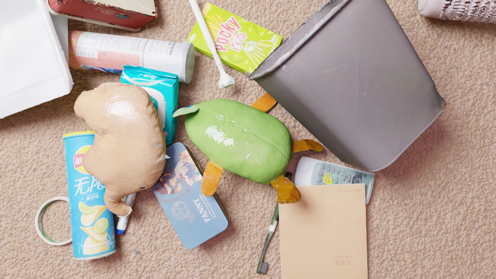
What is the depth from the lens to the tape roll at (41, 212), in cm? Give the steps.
Edge pixels: (55, 196), (55, 245)
Actual size across the line of sight ≈ 8.8 cm
Apparent size = 245 − 196 = 49 px
Focal length ≈ 360 px
Distance = focal length × actual size ÷ apparent size = 360 × 8.8 ÷ 49 = 64.7 cm
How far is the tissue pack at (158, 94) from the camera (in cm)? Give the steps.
Edge pixels: (122, 65), (174, 137)
Actual size across the line of sight ≈ 15.0 cm
Apparent size = √((174 − 122)² + (137 − 65)²) = 89 px
Distance = focal length × actual size ÷ apparent size = 360 × 15.0 ÷ 89 = 60.7 cm
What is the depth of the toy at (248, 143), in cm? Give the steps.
Edge pixels: (173, 114), (322, 149)
Actual size across the line of sight ≈ 25.9 cm
Apparent size = √((322 − 173)² + (149 − 114)²) = 153 px
Distance = focal length × actual size ÷ apparent size = 360 × 25.9 ÷ 153 = 60.9 cm
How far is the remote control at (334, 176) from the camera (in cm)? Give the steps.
Edge pixels: (296, 169), (372, 189)
Actual size across the line of sight ≈ 13.9 cm
Apparent size = √((372 − 296)² + (189 − 169)²) = 79 px
Distance = focal length × actual size ÷ apparent size = 360 × 13.9 ÷ 79 = 63.3 cm
